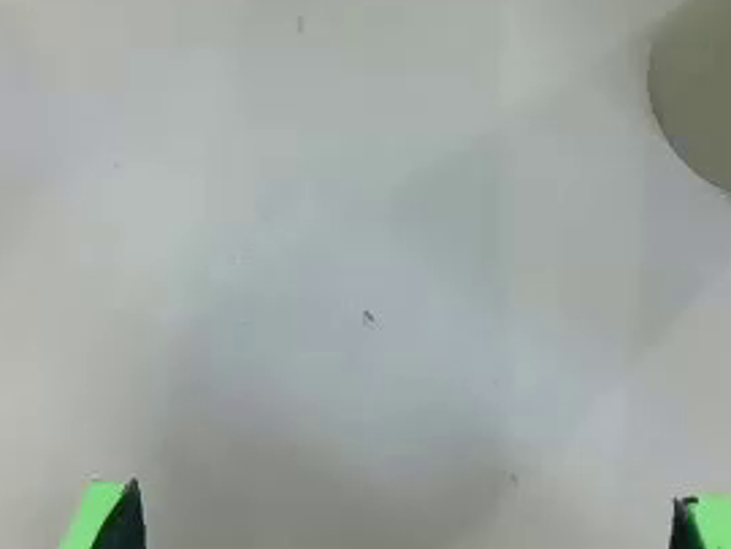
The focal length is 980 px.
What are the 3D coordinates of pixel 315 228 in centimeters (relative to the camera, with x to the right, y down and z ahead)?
(-1.3, -1.2, 25.6)

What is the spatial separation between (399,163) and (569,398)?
0.080m

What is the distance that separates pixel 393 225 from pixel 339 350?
36 millimetres

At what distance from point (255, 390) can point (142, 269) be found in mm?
43

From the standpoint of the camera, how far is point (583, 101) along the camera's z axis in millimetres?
270

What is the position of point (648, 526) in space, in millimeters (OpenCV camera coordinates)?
(80, 72, 262)

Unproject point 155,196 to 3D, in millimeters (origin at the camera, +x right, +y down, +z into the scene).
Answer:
(-55, -20, 250)

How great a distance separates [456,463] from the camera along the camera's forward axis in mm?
255

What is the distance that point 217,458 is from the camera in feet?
0.809

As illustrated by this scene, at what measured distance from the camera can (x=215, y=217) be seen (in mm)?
252

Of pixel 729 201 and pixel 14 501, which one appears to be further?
pixel 729 201

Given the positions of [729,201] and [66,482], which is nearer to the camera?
[66,482]

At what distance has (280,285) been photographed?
0.830 feet

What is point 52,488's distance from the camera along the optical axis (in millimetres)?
239

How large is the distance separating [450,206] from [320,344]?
51 mm

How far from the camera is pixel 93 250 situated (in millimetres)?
247

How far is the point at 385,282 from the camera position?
257 mm

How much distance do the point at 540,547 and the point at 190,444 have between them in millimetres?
99

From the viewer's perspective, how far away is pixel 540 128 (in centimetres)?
26.7

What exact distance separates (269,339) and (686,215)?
125 mm
